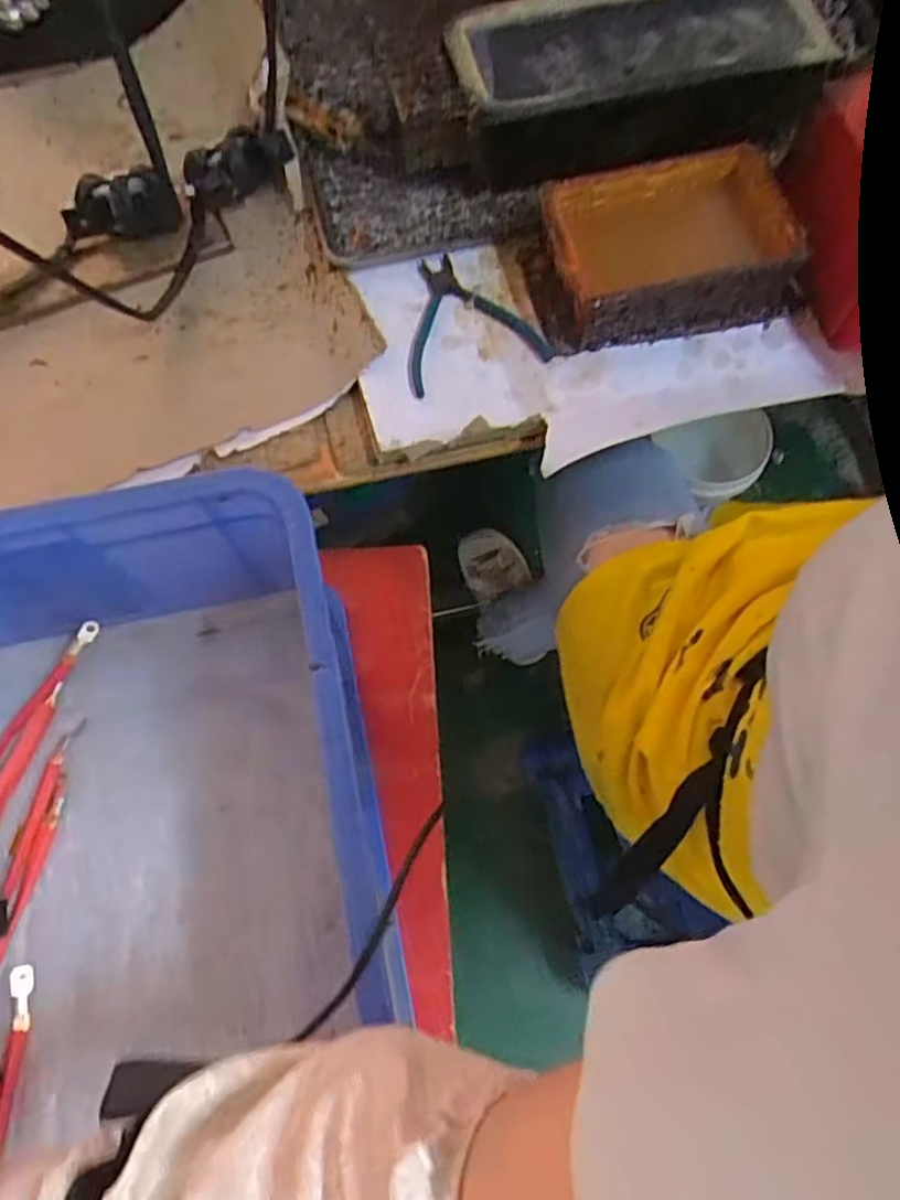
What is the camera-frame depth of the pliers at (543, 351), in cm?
66.2
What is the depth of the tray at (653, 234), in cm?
64.2
